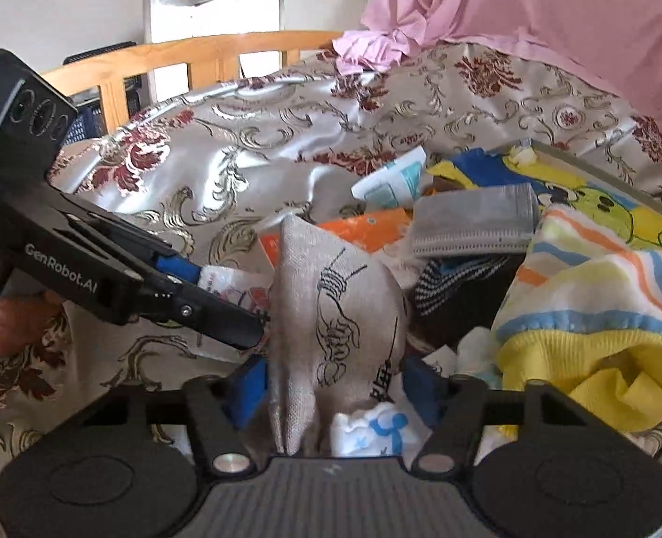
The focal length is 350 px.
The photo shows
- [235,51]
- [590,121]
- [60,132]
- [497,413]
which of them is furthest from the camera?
[235,51]

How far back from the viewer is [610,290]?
0.11m

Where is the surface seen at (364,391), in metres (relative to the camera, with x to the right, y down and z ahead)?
(0.014, 0.053, 0.144)

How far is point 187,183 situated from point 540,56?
2.333ft

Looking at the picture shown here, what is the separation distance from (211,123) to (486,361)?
0.41 metres

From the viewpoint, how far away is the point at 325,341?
147mm

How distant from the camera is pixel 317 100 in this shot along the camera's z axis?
1.647 feet

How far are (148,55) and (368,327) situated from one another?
0.60 meters

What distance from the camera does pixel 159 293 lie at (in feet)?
0.38

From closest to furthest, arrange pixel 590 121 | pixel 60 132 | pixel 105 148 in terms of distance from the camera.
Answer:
1. pixel 60 132
2. pixel 105 148
3. pixel 590 121

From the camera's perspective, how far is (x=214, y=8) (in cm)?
151.1

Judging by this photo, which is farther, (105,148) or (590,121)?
(590,121)

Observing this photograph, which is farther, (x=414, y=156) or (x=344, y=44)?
(x=344, y=44)

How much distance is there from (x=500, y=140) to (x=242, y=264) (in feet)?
1.45

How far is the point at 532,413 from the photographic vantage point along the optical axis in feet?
0.22

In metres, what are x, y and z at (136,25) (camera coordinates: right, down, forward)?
(-0.917, -1.155, 1.154)

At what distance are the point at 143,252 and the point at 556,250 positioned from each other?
22.6 centimetres

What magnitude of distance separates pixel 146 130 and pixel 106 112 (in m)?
0.21

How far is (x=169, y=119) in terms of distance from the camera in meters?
0.38

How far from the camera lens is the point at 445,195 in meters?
0.22

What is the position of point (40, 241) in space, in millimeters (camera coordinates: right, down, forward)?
(-99, -10, 88)

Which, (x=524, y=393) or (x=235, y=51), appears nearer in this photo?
(x=524, y=393)

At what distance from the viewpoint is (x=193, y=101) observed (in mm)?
430
